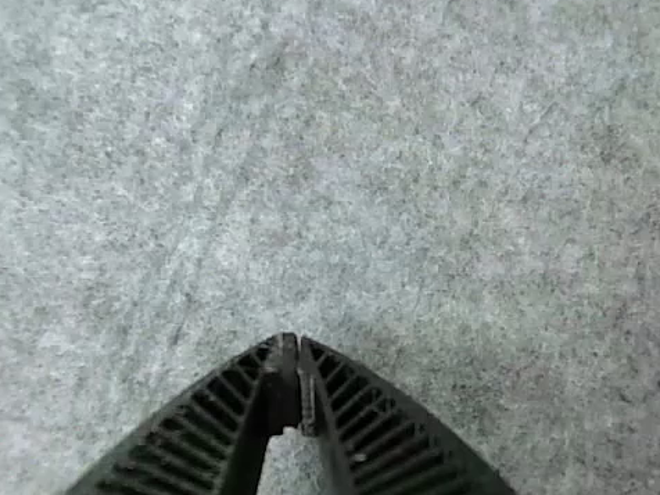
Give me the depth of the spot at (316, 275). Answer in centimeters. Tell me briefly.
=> In this image, the depth of the spot at (316, 275) is roughly 13.3 cm.
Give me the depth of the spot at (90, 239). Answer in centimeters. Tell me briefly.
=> In this image, the depth of the spot at (90, 239) is roughly 13.9 cm.
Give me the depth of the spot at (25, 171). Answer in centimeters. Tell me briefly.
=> In this image, the depth of the spot at (25, 171) is roughly 14.2 cm.
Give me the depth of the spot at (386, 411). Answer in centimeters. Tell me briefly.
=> In this image, the depth of the spot at (386, 411) is roughly 10.1 cm.
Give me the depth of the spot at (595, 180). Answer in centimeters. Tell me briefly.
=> In this image, the depth of the spot at (595, 180) is roughly 13.0 cm.
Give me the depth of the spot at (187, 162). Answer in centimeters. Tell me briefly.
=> In this image, the depth of the spot at (187, 162) is roughly 14.0 cm.
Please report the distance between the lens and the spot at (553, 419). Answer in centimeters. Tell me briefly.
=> The estimated depth of the spot at (553, 419) from the camera is 12.2 cm.
